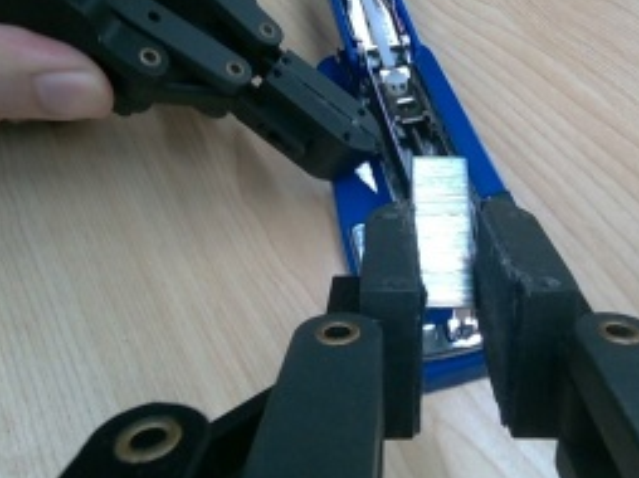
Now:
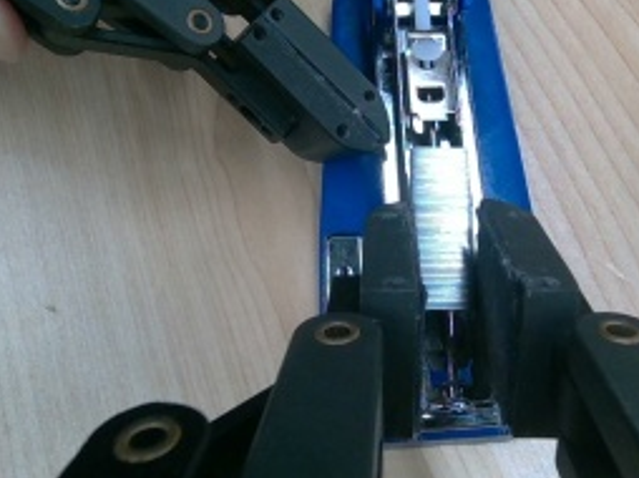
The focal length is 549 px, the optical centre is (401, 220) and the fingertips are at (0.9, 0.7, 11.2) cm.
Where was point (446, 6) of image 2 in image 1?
[403, 52]
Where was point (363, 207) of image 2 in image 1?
[369, 210]
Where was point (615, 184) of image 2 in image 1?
[585, 182]
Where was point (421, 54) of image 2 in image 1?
[392, 80]
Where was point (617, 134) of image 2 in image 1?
[559, 132]
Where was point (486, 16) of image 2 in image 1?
[435, 65]
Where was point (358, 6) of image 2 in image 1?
[336, 73]
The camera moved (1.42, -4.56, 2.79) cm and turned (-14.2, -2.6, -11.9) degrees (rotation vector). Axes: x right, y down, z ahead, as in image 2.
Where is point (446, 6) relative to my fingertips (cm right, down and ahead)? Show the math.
Same point in image 1: (403, 52)
Lens distortion: small
Without the rotation = (403, 52) rotated by (14.2, 2.6, 11.9) degrees = (484, -105)
Parallax in y = -105 - 6 = -111 px
Pixels from centre = -105 - 220 = -325 px
Depth = (focal length * move down - pixels from centre * move ahead) / parallax = (549 * (-4.56) - (-325) * 2.79) / (-111) = (-2503.44 - (-906.75)) / (-111) = -1596.69 / (-111) = 14.4 cm
Right of the camera = (x - centre x) * depth / focal length = (446 - 401) * 14.4 / 549 = 1.2 cm
Down from the camera = (y - centre y) * depth / focal length = (6 - 220) * 14.4 / 549 = -5.6 cm
Offset = (right, down, depth) - fingertips = (1.2, -5.6, 14.4) - (0.9, 0.7, 11.2) = (0.3, -6.3, 3.2) cm
Between the fingers? no
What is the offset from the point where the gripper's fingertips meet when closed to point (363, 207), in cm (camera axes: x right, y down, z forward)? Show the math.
Same point in image 1: (369, 210)
Lens distortion: small
Without the rotation = (369, 210) rotated by (14.2, 2.6, 11.9) degrees = (411, 67)
Parallax in y = 67 - 207 = -140 px
Pixels from centre = 67 - 220 = -153 px
Depth = (focal length * move down - pixels from centre * move ahead) / parallax = (549 * (-4.56) - (-153) * 2.79) / (-140) = (-2503.44 - (-426.87)) / (-140) = -2076.57 / (-140) = 14.8 cm
Right of the camera = (x - centre x) * depth / focal length = (363 - 401) * 14.8 / 549 = -1.0 cm
Down from the camera = (y - centre y) * depth / focal length = (207 - 220) * 14.8 / 549 = -0.4 cm
Offset = (right, down, depth) - fingertips = (-1.0, -0.4, 14.8) - (0.9, 0.7, 11.2) = (-1.9, -1.1, 3.6) cm
Between the fingers? no
